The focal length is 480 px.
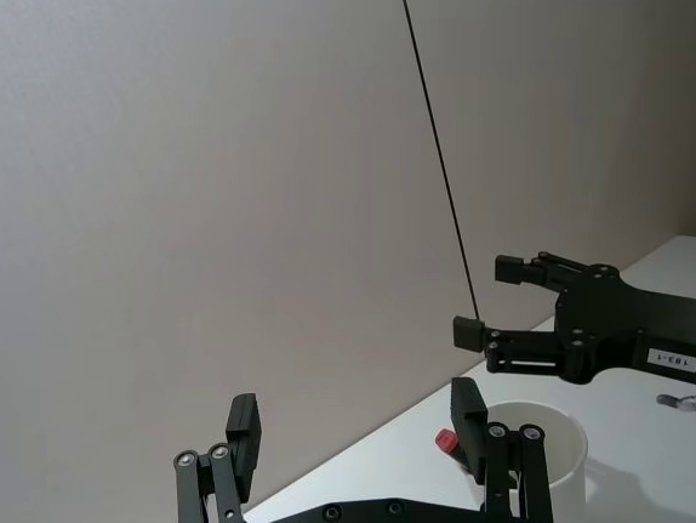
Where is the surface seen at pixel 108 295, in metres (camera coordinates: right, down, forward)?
(-0.221, 0.031, 0.432)

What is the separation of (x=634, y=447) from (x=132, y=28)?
0.603 metres

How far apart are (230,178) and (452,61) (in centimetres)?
30.6

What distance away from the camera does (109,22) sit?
1.287 feet

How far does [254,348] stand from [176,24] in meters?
0.326

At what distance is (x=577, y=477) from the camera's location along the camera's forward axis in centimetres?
31.4

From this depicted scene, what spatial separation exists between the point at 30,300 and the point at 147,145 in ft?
0.554

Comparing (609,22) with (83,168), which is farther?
(609,22)

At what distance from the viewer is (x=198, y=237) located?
46.3cm

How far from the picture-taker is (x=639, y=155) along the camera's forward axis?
0.776 metres

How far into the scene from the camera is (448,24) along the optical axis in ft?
1.822

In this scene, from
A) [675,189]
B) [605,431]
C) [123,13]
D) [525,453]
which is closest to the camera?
[525,453]

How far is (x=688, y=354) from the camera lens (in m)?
0.239

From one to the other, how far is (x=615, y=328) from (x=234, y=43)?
1.297 feet

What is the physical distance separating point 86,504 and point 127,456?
0.056 m

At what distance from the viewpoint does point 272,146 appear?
1.579ft

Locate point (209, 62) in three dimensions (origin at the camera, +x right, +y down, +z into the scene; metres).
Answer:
(-0.130, -0.186, 0.436)

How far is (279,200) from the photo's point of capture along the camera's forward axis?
0.497 metres

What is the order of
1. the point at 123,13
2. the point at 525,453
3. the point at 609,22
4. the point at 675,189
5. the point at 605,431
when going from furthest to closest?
the point at 675,189 > the point at 609,22 > the point at 605,431 > the point at 123,13 > the point at 525,453

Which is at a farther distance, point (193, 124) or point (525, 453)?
point (193, 124)

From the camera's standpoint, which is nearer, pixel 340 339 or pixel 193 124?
pixel 193 124

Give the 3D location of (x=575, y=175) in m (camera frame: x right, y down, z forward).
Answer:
(0.336, -0.128, 0.711)

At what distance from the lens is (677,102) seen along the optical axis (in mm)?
797
